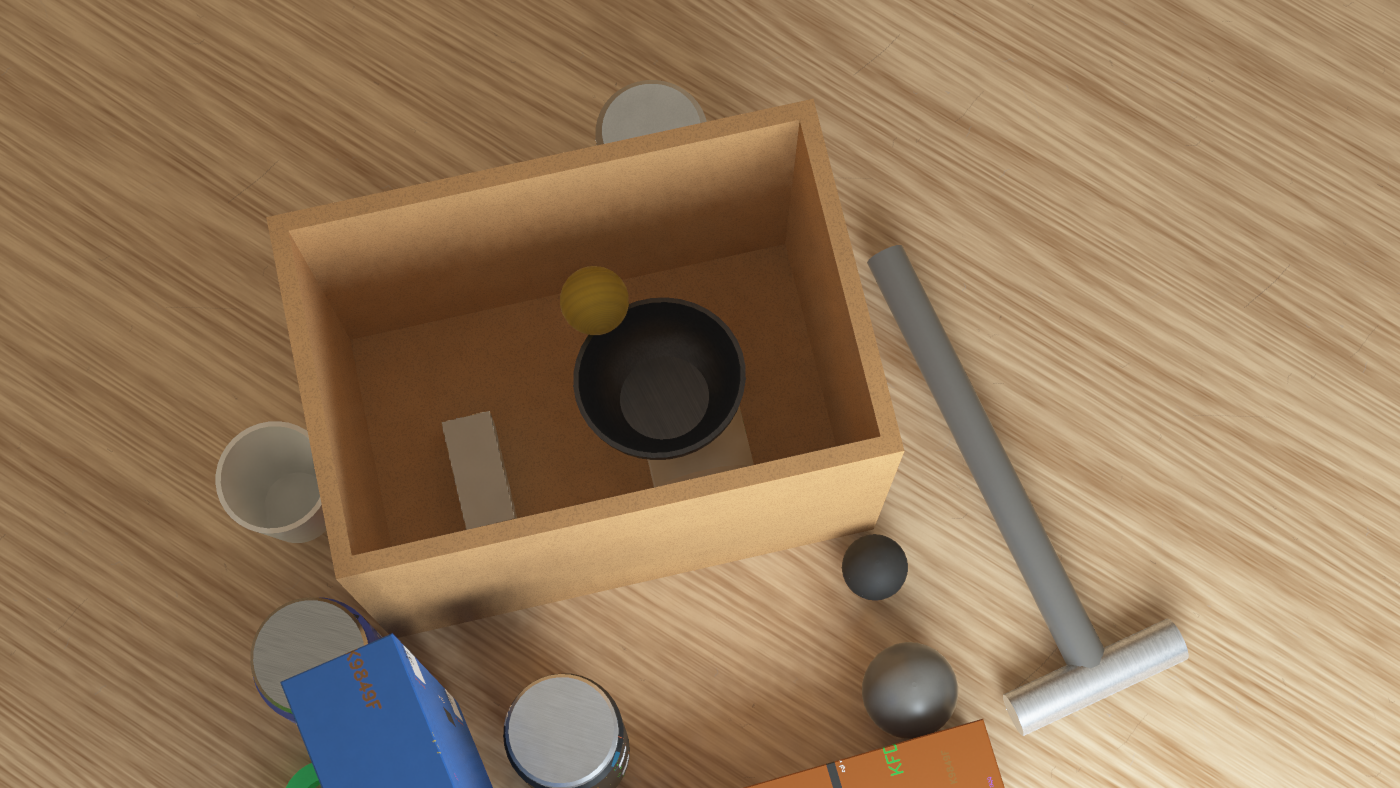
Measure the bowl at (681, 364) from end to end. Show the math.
Actual size ≈ 9.9 cm
Edges: (594, 431), (729, 328)
Size in the image = √((729 - 594)² + (431 - 328)²) = 170 px
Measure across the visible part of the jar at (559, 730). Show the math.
Actual size ≈ 6.5 cm
Edges: (504, 730), (625, 730)
Size in the image = 625 - 504 = 121 px
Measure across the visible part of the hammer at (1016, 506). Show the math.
Actual size ≈ 30.4 cm
Edges: (895, 246), (1105, 697)
Size in the image = √((1105 - 895)² + (697 - 246)²) = 497 px
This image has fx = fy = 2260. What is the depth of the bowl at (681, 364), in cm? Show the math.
Depth = focal length × actual size / size in the image = 2260 × 9.9 / 170 = 131.6 cm
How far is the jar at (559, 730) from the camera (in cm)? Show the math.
Depth = focal length × actual size / size in the image = 2260 × 6.5 / 121 = 121.4 cm
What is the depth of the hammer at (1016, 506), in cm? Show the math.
Depth = focal length × actual size / size in the image = 2260 × 30.4 / 497 = 138.2 cm
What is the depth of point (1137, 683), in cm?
136.0
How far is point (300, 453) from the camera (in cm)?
135.2
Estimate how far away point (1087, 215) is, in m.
1.433
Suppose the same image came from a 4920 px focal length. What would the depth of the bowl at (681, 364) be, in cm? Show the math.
Depth = focal length × actual size / size in the image = 4920 × 9.9 / 170 = 286.5 cm
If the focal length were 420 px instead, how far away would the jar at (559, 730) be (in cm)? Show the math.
Depth = focal length × actual size / size in the image = 420 × 6.5 / 121 = 22.6 cm
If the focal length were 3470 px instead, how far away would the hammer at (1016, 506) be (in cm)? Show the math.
Depth = focal length × actual size / size in the image = 3470 × 30.4 / 497 = 212.2 cm
